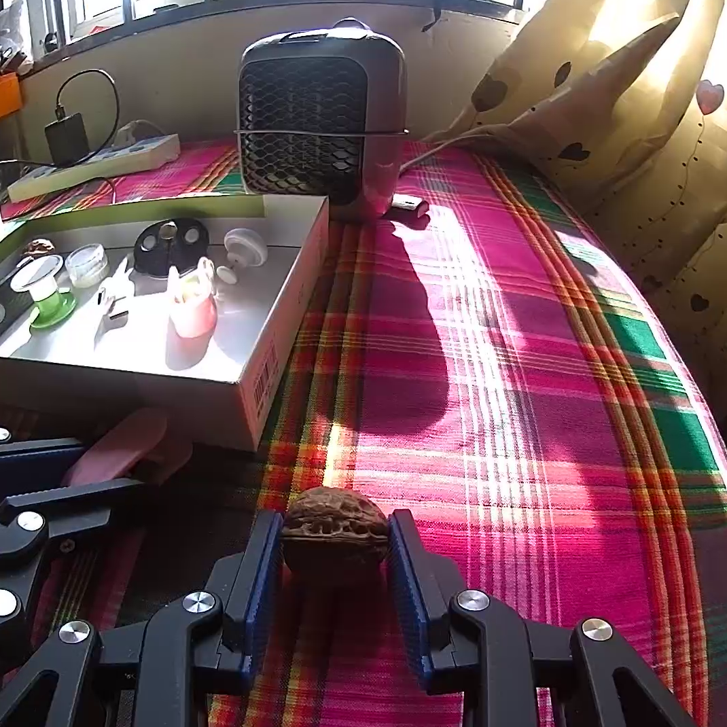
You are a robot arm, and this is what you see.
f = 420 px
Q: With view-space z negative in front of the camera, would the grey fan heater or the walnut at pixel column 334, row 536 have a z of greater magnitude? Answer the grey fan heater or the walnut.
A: the grey fan heater
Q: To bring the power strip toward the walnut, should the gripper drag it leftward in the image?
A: no
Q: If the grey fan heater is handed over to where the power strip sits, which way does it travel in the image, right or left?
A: left
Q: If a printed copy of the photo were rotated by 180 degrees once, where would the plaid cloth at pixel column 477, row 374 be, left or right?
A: left
